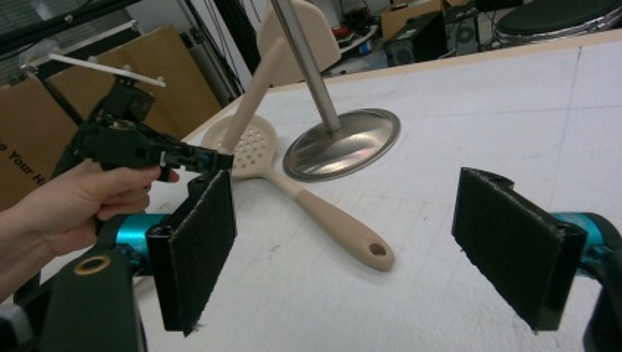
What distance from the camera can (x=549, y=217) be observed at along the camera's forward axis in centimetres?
7.0

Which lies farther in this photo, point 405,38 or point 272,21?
point 405,38

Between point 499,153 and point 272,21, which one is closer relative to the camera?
point 499,153

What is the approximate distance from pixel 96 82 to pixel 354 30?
92.26 inches

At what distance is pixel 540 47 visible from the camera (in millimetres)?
373

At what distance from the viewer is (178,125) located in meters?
2.080

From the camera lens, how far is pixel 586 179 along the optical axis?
0.209 metres

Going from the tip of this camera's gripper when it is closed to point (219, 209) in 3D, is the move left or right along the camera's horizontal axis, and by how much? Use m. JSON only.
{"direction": "left", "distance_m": 0.034}

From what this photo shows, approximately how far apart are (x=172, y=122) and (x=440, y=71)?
1.945 metres

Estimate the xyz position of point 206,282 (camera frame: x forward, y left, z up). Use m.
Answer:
(0.080, 0.026, -0.027)

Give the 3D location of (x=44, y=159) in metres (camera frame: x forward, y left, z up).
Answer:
(1.625, 1.365, 0.085)

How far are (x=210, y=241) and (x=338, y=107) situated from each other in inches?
16.20

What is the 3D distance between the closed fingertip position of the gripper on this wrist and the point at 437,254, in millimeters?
129

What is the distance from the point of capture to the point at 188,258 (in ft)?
0.236

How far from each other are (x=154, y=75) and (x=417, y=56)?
1.544 metres

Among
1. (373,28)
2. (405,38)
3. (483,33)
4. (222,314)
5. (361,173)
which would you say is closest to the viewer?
(222,314)

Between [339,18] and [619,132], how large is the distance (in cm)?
346.1

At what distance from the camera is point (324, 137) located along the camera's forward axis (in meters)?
0.383

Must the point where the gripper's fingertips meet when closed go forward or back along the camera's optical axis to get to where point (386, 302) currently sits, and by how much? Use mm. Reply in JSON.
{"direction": "forward", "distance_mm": 83}

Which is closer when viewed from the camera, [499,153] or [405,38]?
[499,153]

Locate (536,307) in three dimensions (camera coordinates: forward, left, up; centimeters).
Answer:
(7.1, -5.0, -2.9)

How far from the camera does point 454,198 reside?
0.241 metres

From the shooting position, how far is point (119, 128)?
270 mm

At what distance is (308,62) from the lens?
334 millimetres

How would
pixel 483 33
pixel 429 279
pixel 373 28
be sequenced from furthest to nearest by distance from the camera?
pixel 373 28 > pixel 483 33 > pixel 429 279

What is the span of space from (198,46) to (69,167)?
7.211ft

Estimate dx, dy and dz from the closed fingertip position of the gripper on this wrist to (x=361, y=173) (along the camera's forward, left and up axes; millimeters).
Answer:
(202, -41, 8)
